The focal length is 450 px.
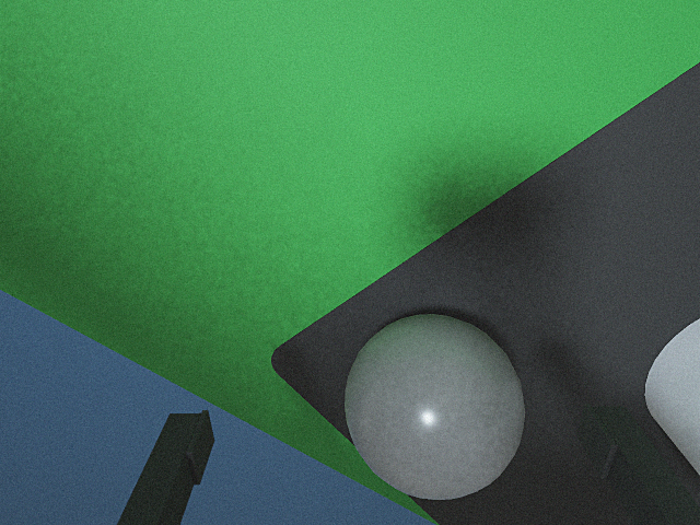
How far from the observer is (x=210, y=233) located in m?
0.18

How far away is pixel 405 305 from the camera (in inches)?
7.63

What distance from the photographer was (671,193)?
0.17 meters

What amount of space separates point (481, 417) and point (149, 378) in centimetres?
102.7

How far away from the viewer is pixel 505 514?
25.3cm

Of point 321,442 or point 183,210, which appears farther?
point 321,442

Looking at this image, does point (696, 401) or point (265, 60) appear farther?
point (696, 401)

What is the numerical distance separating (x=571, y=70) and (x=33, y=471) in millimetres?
1457

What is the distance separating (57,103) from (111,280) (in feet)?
0.23

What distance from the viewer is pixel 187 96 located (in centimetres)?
15.8

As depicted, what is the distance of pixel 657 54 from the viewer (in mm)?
152

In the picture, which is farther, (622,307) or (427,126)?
(622,307)

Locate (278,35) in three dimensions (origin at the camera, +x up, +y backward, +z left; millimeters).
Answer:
(75, -149, 24)

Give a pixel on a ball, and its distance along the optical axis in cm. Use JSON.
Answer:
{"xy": [434, 407], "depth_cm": 14.2}

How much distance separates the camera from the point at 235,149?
0.17 m

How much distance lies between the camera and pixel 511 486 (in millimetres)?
243

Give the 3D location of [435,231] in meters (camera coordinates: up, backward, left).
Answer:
(0.012, -0.180, -0.034)

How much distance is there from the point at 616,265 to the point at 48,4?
226mm
